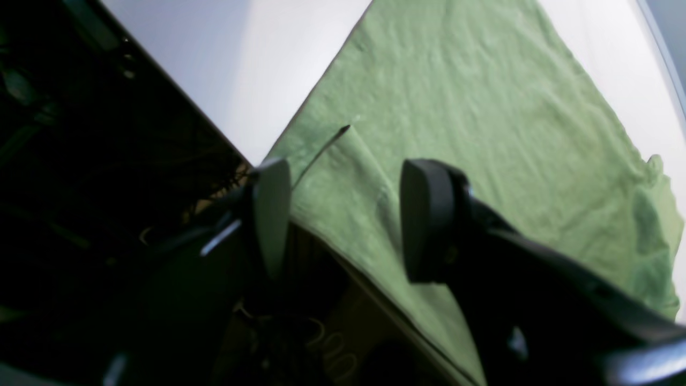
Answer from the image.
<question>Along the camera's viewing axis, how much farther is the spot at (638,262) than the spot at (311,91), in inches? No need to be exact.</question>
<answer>approximately 6 inches</answer>
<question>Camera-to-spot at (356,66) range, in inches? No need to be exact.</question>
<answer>approximately 9 inches</answer>
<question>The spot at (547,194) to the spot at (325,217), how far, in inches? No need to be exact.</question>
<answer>approximately 10 inches</answer>
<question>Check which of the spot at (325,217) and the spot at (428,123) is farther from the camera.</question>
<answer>the spot at (428,123)</answer>
